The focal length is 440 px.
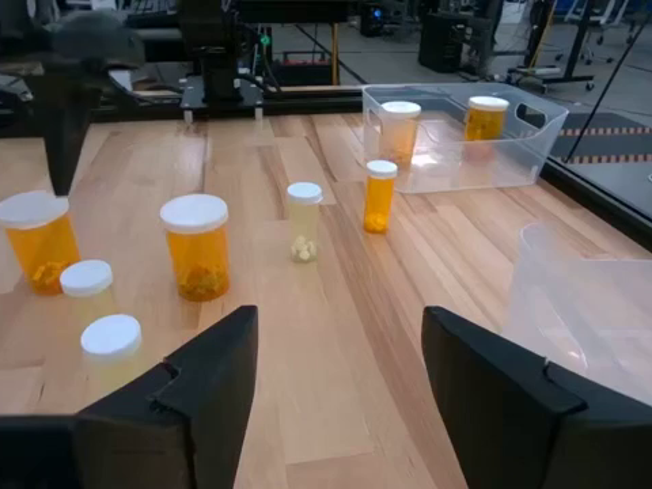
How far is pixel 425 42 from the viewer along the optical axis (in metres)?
4.499

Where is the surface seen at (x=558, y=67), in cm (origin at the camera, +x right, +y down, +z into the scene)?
(229.3, -174.9, 442.6)

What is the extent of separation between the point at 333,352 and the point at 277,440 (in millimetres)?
72

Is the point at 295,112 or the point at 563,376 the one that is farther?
the point at 295,112

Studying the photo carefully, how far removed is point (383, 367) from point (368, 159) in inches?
13.16

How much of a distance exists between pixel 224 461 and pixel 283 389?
19.1 centimetres

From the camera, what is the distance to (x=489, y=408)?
0.252ft

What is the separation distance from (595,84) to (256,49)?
182.87 inches

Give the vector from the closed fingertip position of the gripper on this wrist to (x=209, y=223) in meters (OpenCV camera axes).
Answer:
(-0.083, -0.033, 0.181)

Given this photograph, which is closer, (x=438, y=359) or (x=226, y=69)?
(x=438, y=359)

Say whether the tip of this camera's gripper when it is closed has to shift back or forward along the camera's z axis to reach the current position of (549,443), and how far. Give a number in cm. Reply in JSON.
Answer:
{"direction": "back", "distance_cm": 4.7}

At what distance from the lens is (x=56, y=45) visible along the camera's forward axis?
0.767ft

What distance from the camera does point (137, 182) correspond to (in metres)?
0.487

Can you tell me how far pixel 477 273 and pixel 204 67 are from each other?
51.6cm

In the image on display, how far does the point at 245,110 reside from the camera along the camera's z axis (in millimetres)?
692

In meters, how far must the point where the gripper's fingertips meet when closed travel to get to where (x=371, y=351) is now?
0.189

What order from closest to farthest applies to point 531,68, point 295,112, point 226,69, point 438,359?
point 438,359 < point 226,69 < point 295,112 < point 531,68

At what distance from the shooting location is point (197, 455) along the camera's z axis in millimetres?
61

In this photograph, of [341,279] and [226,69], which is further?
[226,69]

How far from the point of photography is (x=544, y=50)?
4553 mm

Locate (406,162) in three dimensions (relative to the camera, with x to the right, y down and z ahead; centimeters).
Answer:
(8.7, -8.9, 48.1)

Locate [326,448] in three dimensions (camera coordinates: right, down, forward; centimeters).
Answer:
(0.0, 10.7, 23.0)

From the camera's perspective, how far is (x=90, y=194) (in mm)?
461

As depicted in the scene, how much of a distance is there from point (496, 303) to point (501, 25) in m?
4.841

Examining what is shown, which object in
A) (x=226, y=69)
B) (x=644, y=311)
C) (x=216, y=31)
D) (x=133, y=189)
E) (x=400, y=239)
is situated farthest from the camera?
(x=226, y=69)

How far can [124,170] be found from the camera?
0.514 metres

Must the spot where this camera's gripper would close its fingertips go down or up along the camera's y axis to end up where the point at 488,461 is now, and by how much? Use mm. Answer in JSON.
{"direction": "down", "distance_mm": 19}
